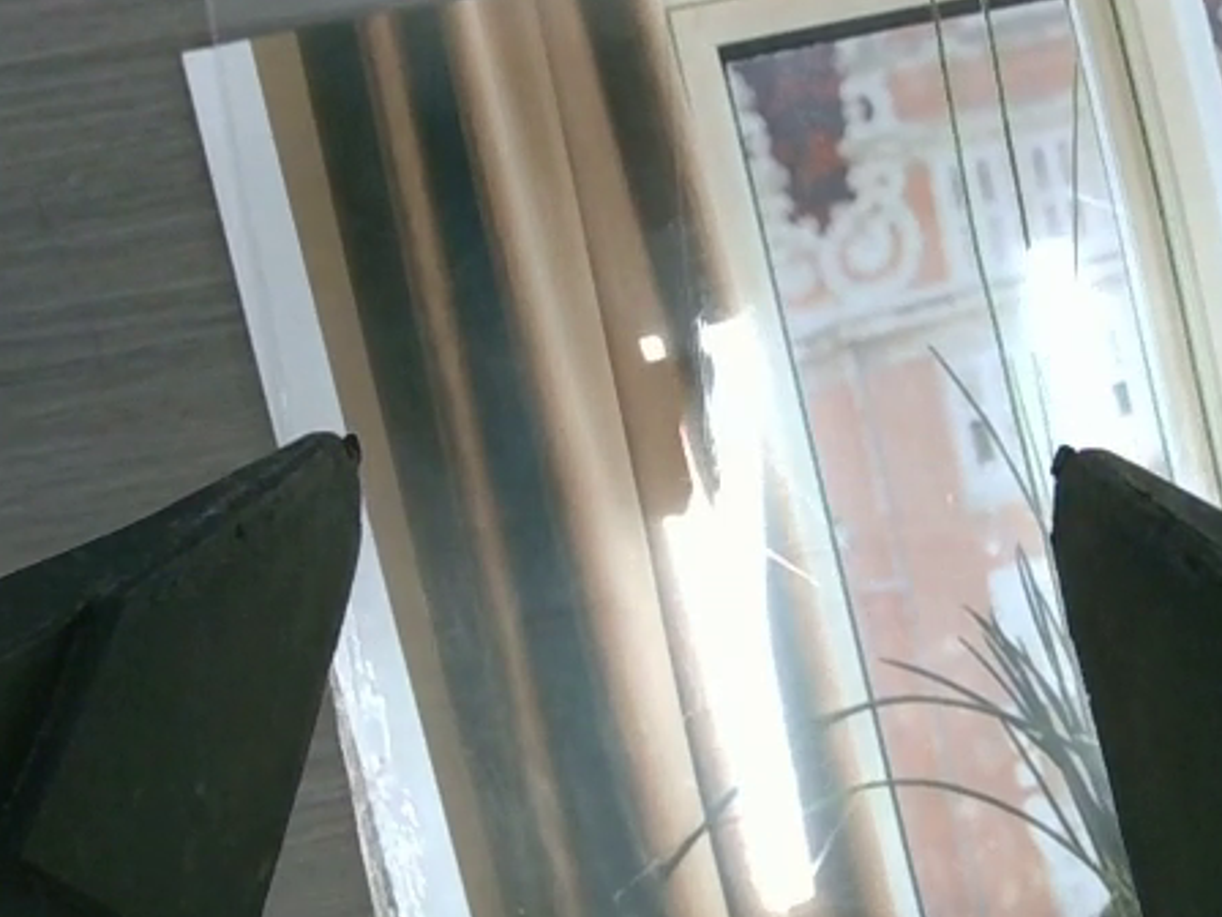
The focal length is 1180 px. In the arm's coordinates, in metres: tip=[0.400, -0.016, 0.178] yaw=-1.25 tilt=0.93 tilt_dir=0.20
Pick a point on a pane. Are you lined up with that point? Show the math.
Pane: pixel (936, 186)
Where the gripper would land if it went straight down: (610, 415)
Offset right in the picture: about 0.088 m
Offset up in the picture: about 0.061 m
Picture right, in the arm's axes = (cos(yaw), sin(yaw)) = (cos(-1.25), sin(-1.25)) = (0.315, -0.949)
Picture up, in the arm's axes = (-sin(yaw), cos(yaw)) = (0.949, 0.315)
Move = offset right * picture right + offset up * picture up = 0.088 * (0.315, -0.949) + 0.061 * (0.949, 0.315) = (0.086, -0.064) m
Target = tip + move = (0.400, -0.016) + (0.086, -0.064) = (0.486, -0.080) m
Distance to move = sqrt(0.086^2 + (-0.064)^2) = 0.107 m
Lined up (within 0.02 m)? 0.107 >= 0.02, so no
